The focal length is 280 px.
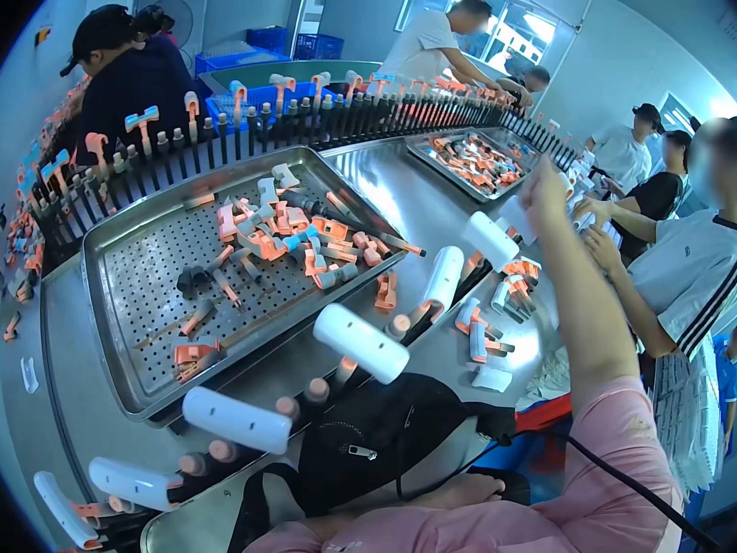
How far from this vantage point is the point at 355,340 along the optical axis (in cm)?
20.9

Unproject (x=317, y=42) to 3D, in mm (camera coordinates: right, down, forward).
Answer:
(-794, -3353, 2982)

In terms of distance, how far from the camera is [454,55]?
39.09 inches

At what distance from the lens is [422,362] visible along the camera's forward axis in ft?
1.69

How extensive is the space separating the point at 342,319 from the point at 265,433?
10.4cm

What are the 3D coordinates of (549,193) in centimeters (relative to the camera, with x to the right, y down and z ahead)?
(24.9, -11.4, 32.0)

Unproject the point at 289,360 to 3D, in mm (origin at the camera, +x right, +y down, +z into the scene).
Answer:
(-139, 146, 466)

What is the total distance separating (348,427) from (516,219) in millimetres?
403

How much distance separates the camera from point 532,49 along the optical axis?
2535 mm

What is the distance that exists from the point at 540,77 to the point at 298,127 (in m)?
2.06

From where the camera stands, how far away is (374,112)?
0.83 m

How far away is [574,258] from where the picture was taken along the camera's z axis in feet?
0.92

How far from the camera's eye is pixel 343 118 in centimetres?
77.1

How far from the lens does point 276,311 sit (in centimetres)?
44.2

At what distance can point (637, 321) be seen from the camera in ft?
1.47

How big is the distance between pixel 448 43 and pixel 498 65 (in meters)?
3.46
